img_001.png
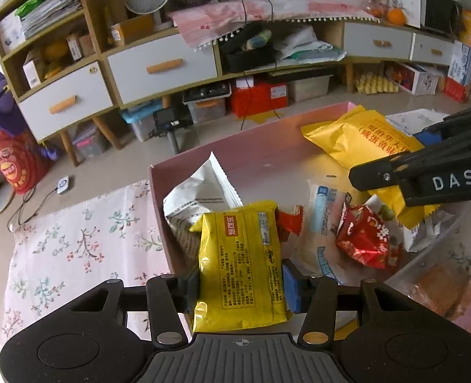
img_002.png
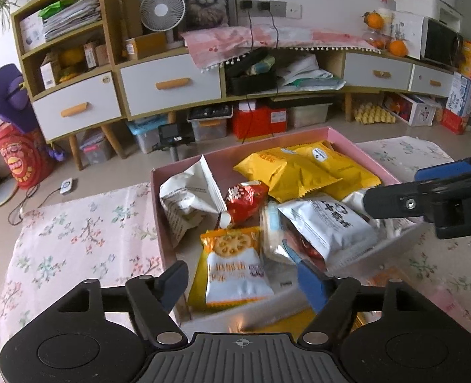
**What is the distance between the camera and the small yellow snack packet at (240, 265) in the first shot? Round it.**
The depth is 13cm.

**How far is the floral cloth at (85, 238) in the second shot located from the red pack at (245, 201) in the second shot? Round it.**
Estimated: 20cm.

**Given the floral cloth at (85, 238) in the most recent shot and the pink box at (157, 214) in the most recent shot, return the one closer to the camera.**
The pink box, I think.

